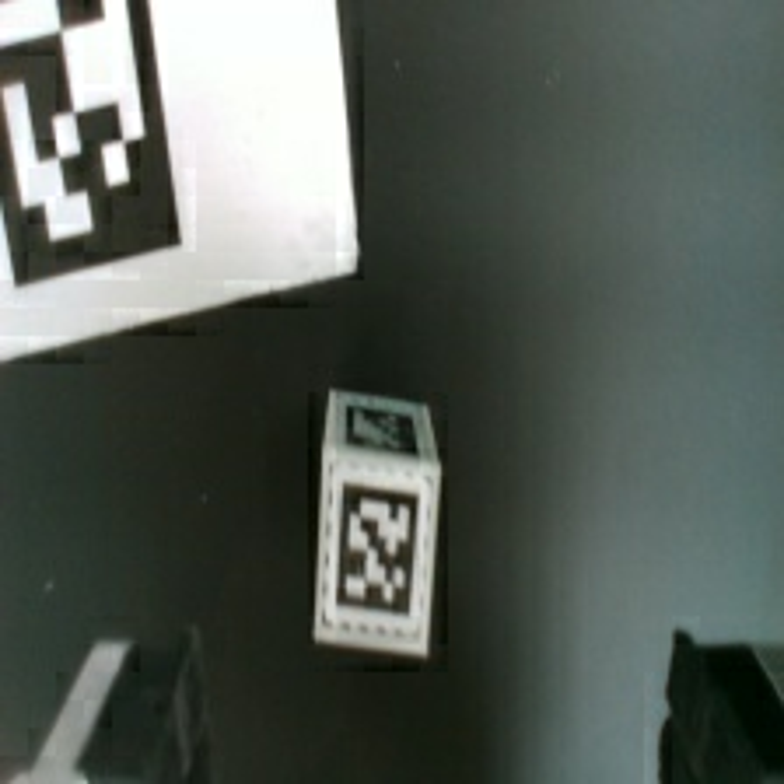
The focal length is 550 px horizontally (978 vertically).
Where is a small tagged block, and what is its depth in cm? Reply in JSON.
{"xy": [379, 460], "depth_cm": 14.1}
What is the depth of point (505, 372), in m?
0.17
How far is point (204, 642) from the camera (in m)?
0.18
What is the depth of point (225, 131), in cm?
15.5
